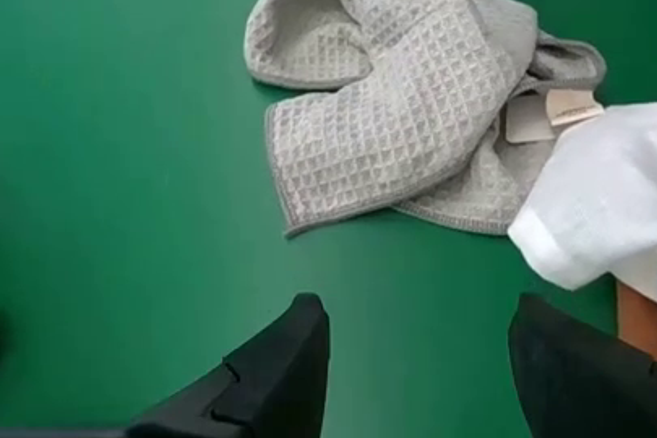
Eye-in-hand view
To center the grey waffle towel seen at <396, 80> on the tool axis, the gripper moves 0.4 cm to the right and 3.6 cm up.
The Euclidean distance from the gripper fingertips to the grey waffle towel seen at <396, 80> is 19.4 cm.
